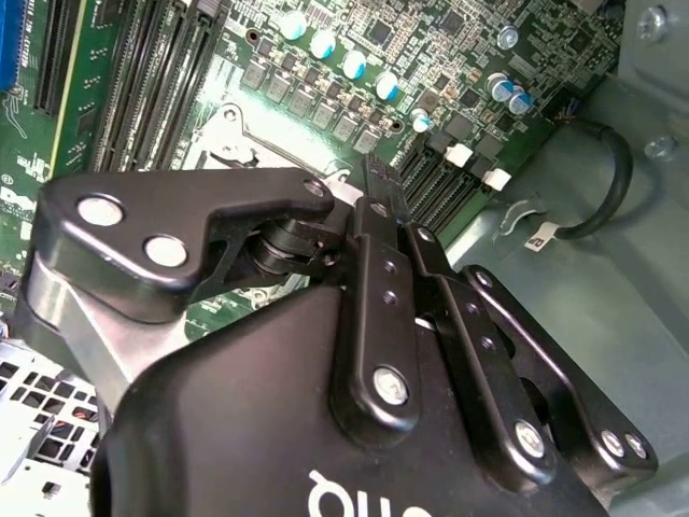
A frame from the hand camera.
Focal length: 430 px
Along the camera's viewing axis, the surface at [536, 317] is 0.153m out.
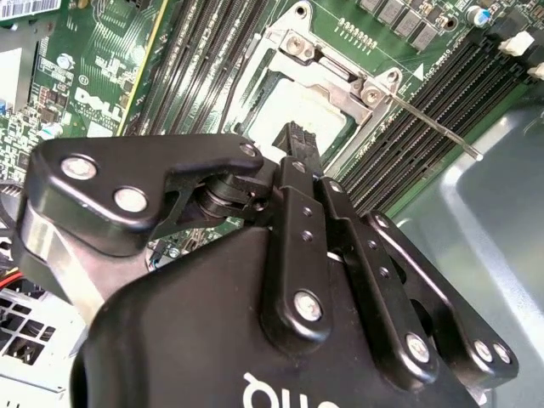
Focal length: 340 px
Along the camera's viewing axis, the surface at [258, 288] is 0.075m out.
